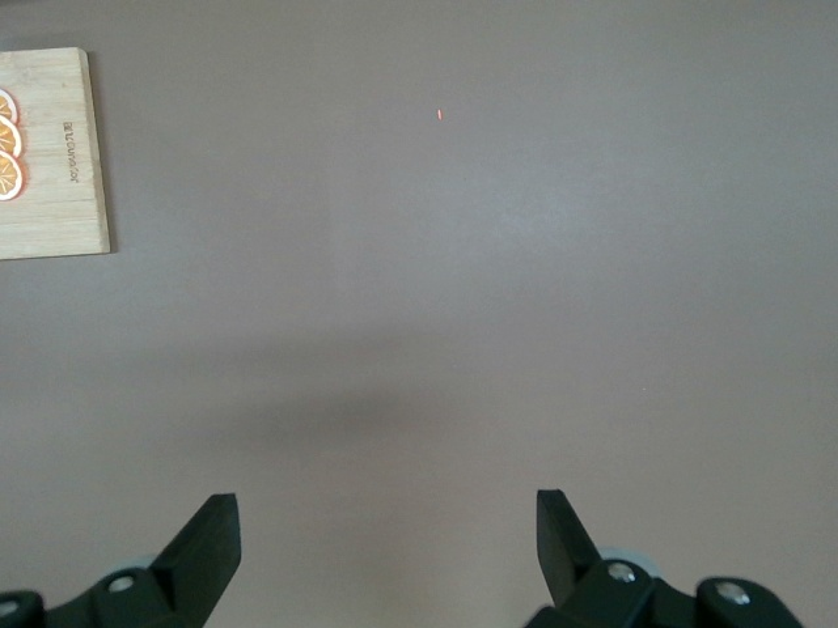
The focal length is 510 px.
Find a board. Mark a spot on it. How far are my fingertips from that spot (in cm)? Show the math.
Where the fingertips would meet: at (388, 500), depth ≈ 16.4 cm
Board: at (56, 216), depth ≈ 61.0 cm
Forward = object depth - fingertip depth = 61.0 - 16.4 = 44.6 cm
Right of the fingertips ≈ -43.3 cm
Down from the fingertips ≈ -18.1 cm
Total distance = √(forward² + right² + down²) = √(44.6² + (-43.3)² + (-18.1)²) = 64.7 cm
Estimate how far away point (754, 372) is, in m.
0.62
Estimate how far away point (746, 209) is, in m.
0.60
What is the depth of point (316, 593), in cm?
67.5
